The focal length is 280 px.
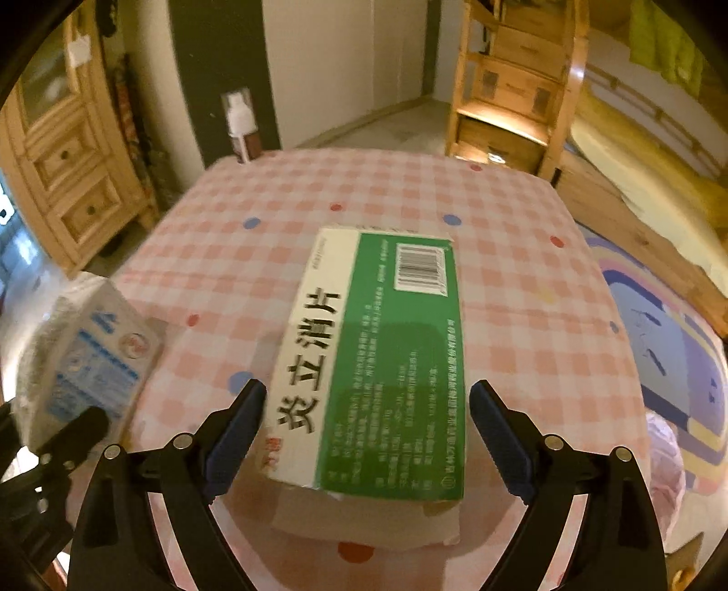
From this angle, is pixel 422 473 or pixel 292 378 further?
pixel 292 378

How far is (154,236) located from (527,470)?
32.3 centimetres

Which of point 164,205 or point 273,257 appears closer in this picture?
point 273,257

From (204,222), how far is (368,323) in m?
0.197

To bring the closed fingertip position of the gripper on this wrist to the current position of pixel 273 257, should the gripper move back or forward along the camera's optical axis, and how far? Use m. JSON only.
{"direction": "forward", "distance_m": 0.057}

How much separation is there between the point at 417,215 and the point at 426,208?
0.013m

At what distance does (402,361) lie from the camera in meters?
0.113

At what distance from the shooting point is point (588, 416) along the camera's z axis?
11.6 centimetres

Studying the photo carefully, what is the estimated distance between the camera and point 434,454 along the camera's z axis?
91mm

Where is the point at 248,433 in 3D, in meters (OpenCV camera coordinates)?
(-0.044, 0.045, 0.089)

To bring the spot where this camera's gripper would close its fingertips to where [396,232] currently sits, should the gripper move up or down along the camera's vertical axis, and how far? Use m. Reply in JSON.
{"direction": "up", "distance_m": 0.081}

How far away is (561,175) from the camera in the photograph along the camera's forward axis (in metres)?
0.839

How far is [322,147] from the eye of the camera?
1.238m

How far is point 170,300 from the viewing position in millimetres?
165

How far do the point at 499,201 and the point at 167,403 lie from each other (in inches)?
11.97

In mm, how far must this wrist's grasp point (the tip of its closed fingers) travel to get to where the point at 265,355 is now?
59

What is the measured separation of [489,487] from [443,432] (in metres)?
0.046

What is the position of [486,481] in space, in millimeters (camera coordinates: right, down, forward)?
(55, 79, 104)

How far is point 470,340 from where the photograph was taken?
147mm

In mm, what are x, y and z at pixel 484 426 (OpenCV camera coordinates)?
(44, 44, 93)

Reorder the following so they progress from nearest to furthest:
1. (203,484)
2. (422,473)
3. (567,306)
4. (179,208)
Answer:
1. (203,484)
2. (422,473)
3. (567,306)
4. (179,208)

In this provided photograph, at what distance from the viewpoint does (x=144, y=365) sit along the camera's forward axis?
127 mm

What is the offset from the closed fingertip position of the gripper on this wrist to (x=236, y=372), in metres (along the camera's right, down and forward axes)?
(-0.071, -0.003, 0.007)

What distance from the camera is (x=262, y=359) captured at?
0.141 meters

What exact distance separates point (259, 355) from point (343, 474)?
81 millimetres

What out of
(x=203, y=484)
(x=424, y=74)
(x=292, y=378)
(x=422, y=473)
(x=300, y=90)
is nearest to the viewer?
(x=203, y=484)

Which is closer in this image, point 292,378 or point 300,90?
point 292,378
